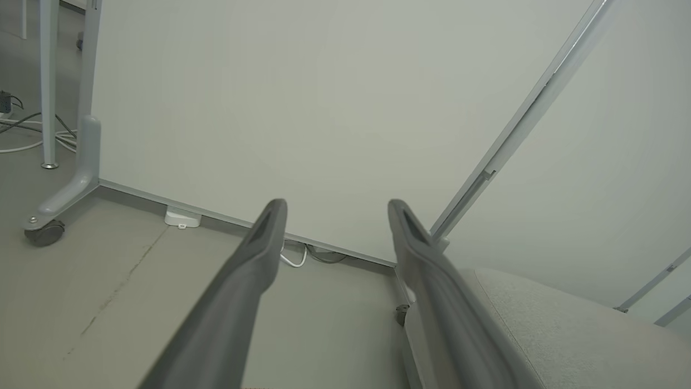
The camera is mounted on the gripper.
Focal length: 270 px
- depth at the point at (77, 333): 476 millimetres
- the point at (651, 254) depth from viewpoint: 1053 millimetres
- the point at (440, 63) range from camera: 627 millimetres
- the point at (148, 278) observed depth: 621 millimetres
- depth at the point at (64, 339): 460 millimetres
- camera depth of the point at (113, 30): 532 millimetres
